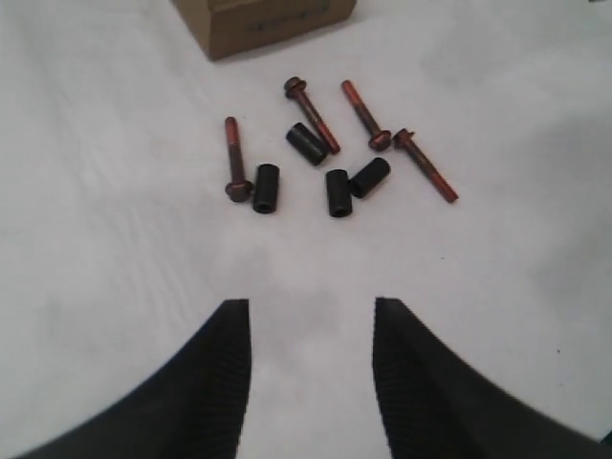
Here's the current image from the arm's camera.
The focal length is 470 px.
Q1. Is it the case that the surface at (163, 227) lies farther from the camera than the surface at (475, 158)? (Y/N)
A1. N

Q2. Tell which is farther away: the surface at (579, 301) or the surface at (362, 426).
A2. the surface at (579, 301)

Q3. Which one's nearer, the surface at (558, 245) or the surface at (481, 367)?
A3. the surface at (481, 367)

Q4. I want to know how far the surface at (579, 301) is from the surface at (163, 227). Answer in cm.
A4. approximately 31.3 cm

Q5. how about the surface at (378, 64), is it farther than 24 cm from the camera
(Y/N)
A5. Y

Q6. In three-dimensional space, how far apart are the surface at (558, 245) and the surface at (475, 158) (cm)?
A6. approximately 9.7 cm

